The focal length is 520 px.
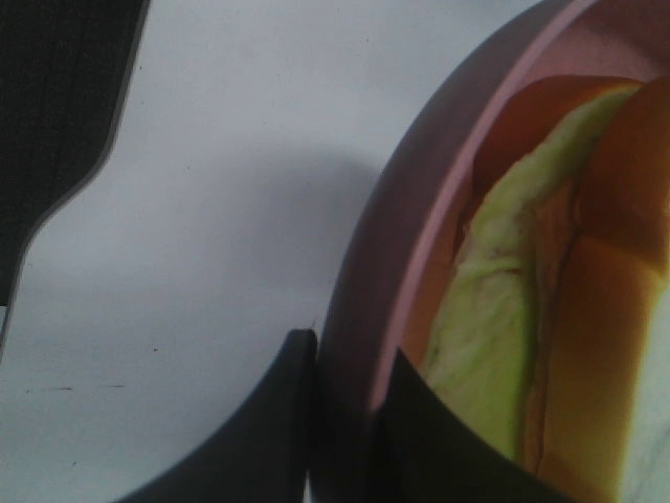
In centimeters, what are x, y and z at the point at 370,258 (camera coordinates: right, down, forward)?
(0.6, 0.5, 9.1)

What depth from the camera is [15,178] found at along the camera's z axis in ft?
0.76

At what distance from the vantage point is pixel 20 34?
0.22m

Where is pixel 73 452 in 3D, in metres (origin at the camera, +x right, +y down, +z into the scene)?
(-0.132, 0.112, 0.268)

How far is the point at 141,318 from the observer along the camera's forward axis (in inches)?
10.76

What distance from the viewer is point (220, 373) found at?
30.4cm

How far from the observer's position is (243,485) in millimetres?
62

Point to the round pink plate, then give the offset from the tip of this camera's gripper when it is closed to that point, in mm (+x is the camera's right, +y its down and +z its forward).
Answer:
(366,263), offset (5, -26, -29)

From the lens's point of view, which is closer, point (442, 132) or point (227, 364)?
point (442, 132)

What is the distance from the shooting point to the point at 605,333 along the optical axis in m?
0.11

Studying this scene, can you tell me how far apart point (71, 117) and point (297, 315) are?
166 mm

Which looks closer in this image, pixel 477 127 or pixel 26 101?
pixel 477 127

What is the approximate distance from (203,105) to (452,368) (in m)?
0.20

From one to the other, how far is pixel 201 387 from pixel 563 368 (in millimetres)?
228

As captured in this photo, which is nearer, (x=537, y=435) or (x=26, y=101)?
(x=537, y=435)

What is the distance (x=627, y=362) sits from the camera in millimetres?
111

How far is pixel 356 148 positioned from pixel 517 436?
224mm

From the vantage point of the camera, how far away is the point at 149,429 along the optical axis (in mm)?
287
